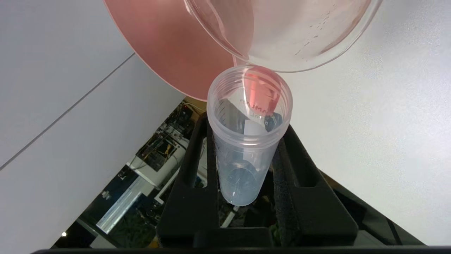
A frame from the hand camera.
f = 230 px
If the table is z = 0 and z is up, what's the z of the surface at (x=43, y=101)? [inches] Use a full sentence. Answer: Relative to the table, the height of the surface at (x=43, y=101) is 6.6 inches.
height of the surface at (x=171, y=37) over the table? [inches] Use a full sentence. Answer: The surface at (x=171, y=37) is 1.3 inches above the table.
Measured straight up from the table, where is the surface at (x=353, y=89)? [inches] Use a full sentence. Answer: Measured up from the table, the surface at (x=353, y=89) is at 0.0 inches.
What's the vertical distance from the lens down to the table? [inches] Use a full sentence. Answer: The lens's height over the table is 7.1 inches.
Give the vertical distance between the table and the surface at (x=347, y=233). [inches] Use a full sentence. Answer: The surface at (x=347, y=233) is 6.3 inches above the table.
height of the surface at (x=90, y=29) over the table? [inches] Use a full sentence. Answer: Relative to the table, the height of the surface at (x=90, y=29) is 2.5 inches.
